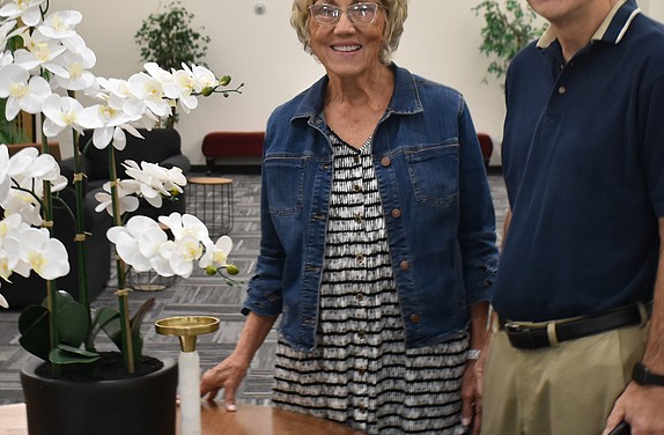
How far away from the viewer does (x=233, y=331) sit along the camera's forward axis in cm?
712

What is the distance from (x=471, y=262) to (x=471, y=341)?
0.54 ft

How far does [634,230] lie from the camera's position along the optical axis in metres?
2.11

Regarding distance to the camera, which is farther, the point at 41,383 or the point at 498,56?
the point at 498,56

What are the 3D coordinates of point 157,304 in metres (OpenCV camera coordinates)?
(-1.09, 0.55, 7.76)

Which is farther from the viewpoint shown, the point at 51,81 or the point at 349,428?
the point at 349,428

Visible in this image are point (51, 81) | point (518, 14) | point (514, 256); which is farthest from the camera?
point (518, 14)

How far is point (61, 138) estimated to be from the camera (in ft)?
55.2

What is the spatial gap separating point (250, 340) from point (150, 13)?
558 inches

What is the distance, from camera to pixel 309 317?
7.92 ft

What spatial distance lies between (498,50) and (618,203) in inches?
551

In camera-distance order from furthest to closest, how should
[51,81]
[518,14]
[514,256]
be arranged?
[518,14], [514,256], [51,81]

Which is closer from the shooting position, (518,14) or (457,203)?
(457,203)

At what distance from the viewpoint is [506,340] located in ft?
7.48

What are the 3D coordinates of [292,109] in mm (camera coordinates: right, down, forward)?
(-79, -214, 2473)

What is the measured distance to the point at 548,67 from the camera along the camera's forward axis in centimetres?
225

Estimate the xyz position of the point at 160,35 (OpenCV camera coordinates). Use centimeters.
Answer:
(-215, -228, 1569)

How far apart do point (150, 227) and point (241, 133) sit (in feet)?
47.7

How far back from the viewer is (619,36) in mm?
2090

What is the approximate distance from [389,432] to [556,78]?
767mm

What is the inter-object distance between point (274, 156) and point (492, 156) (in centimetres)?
1334

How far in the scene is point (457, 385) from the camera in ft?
8.07

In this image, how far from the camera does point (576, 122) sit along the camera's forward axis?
83.5 inches
